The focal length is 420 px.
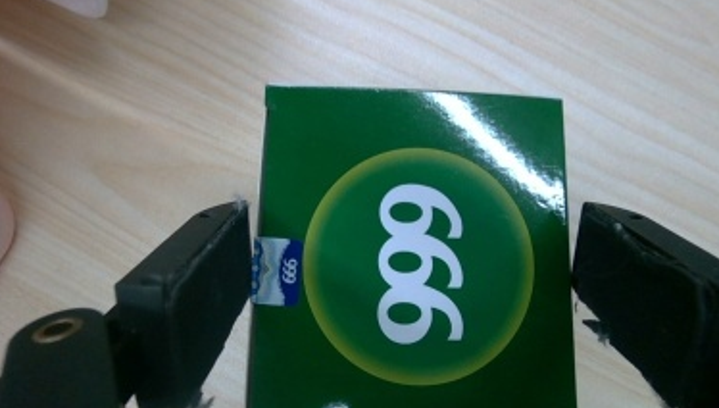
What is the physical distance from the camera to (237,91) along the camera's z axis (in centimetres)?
18.0

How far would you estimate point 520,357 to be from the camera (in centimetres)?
9.4

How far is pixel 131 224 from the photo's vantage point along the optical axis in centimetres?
17.3

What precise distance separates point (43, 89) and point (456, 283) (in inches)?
7.45

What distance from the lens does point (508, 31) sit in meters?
0.186

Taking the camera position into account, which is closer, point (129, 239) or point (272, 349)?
point (272, 349)

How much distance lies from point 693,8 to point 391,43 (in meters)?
0.145

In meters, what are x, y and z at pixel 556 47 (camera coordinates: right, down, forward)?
(0.090, -0.072, 0.185)

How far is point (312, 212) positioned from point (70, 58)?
0.508 ft

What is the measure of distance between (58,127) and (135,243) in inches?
2.35

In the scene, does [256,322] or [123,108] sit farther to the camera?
[123,108]

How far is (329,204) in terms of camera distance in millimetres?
98

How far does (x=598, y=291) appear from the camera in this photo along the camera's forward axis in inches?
3.21

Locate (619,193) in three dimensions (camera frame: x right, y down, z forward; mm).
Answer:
(113, -5, 177)

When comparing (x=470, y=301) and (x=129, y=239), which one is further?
(x=129, y=239)

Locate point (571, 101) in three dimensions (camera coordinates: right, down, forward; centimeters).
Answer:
(9.5, -4.6, 18.2)

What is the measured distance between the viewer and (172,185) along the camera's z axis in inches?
6.88

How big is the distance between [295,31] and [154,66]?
62mm

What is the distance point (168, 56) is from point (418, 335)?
16.0 cm

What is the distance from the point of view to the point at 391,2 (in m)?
0.187

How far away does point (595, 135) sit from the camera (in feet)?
0.591
